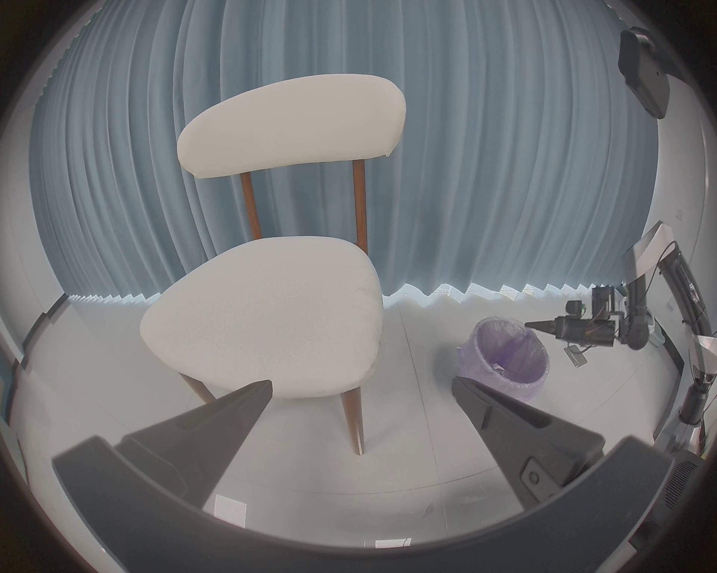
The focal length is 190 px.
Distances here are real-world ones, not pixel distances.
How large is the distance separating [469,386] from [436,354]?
27.05 inches

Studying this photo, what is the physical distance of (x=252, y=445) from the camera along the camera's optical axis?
0.418 metres

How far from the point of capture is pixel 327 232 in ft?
2.565

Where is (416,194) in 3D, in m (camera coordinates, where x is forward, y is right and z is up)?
(0.707, 0.231, 0.370)

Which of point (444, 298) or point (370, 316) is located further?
point (444, 298)

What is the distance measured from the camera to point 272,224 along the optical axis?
73.3cm

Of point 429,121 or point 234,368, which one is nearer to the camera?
point 234,368

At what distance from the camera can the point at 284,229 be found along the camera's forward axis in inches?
28.17

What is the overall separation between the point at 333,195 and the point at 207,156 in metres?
0.435

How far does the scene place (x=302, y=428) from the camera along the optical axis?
0.474 m

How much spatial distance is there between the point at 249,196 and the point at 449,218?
26.87 inches

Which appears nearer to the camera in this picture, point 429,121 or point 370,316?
point 370,316

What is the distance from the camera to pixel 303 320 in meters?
0.228

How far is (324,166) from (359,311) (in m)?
0.623

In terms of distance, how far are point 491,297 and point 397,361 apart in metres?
0.697

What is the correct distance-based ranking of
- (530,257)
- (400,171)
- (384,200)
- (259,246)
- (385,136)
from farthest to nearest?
(530,257), (384,200), (400,171), (259,246), (385,136)

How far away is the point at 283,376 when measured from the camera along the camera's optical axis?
0.174 m

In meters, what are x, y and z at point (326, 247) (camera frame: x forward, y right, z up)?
(0.401, -0.067, 0.083)

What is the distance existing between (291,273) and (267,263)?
6.7 centimetres

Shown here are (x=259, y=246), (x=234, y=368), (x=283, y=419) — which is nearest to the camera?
(x=234, y=368)

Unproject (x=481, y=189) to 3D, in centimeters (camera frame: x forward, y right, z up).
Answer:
(66.8, 50.8, 40.5)

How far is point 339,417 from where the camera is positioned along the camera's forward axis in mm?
507

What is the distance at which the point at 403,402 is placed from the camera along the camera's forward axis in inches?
21.34
